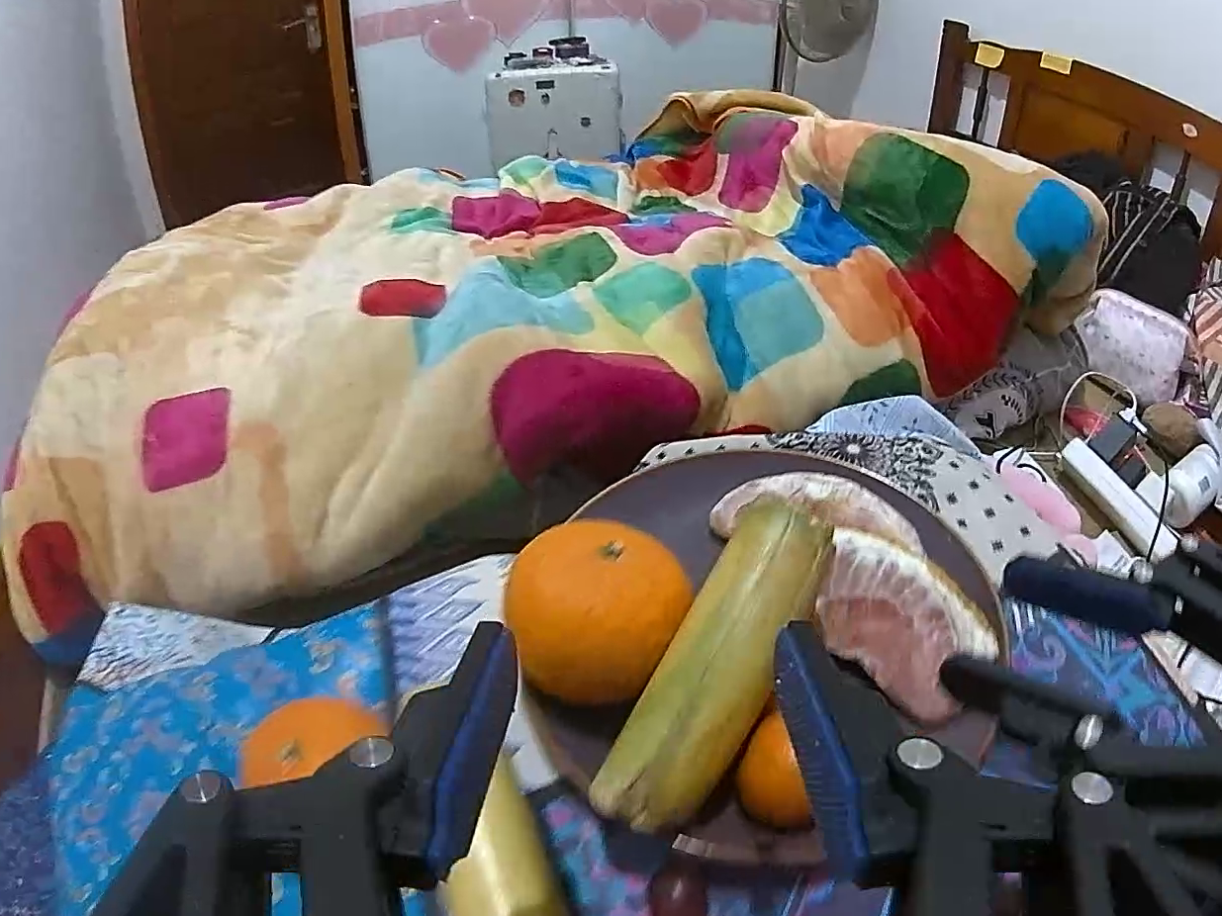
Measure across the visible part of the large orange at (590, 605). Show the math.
Actual size ≈ 6.4 cm
Opposite edges: (542, 690), (634, 528)
Size in pixels = sqrt((634 - 542)^2 + (690 - 528)^2) = 186 px
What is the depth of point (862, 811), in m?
0.069
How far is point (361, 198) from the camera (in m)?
0.738
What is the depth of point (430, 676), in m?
0.231
